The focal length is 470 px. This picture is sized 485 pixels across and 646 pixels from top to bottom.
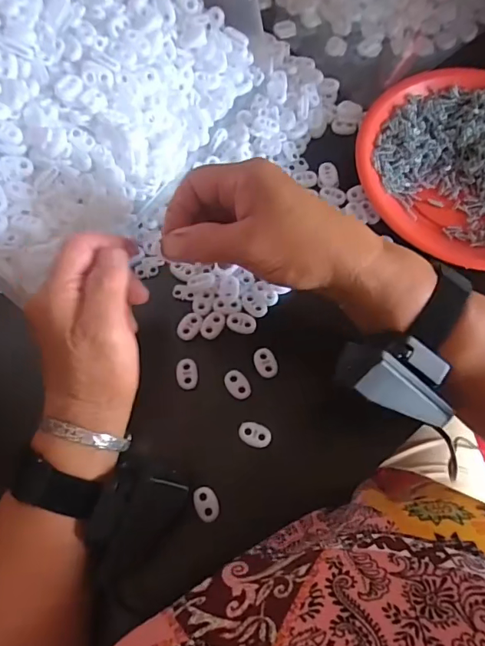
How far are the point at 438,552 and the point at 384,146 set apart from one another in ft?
1.05

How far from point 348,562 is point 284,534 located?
76mm

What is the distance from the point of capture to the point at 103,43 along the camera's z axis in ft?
1.15

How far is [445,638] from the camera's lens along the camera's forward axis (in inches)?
6.61

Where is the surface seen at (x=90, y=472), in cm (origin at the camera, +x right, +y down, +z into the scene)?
(-8.6, 8.4, 26.6)

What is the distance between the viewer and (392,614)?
181mm

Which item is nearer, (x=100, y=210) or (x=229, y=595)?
(x=229, y=595)

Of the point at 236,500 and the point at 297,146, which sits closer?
the point at 236,500

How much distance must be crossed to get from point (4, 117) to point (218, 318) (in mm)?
206

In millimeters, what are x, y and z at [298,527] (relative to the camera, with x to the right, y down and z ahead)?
(34, 124, 285)

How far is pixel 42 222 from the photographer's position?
0.33 meters

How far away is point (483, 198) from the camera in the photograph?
1.296 feet

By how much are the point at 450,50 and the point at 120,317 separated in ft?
1.36

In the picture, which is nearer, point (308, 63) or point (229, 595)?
point (229, 595)

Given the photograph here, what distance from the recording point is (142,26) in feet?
1.18

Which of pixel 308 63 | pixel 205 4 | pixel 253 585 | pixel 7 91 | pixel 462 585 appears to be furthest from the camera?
pixel 308 63

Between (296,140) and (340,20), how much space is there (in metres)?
0.15

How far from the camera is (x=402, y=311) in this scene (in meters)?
0.26

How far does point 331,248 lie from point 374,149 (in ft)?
0.61

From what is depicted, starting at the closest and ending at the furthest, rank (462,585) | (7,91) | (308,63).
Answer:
(462,585) < (7,91) < (308,63)

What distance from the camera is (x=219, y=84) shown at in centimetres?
39.3

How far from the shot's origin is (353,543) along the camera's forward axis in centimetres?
21.8

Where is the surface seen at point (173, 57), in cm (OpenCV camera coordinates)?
(-5.5, -21.3, 37.7)
